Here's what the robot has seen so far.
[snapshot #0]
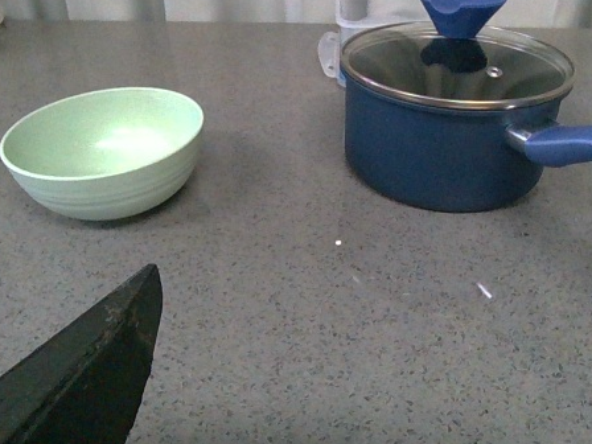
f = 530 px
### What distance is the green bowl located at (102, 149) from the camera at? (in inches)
16.8

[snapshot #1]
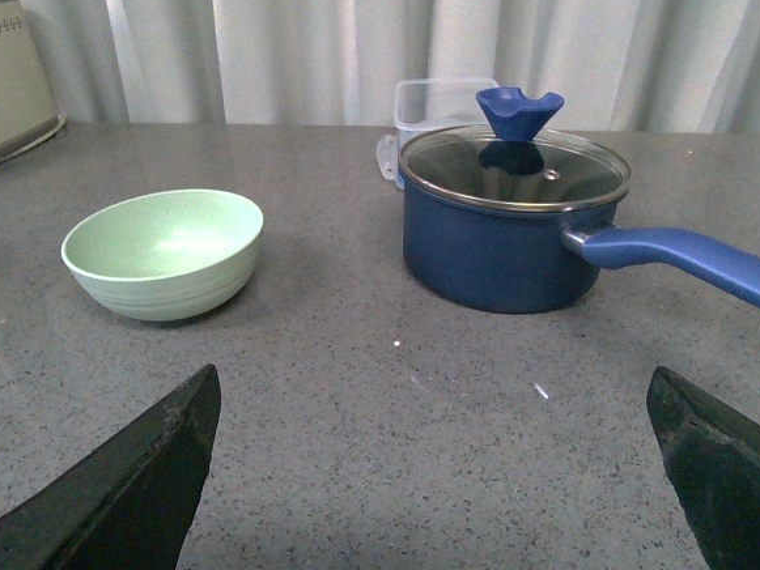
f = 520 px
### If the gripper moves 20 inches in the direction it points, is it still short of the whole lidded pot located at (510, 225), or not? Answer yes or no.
No.

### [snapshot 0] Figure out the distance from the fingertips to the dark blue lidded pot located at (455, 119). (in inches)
9.9

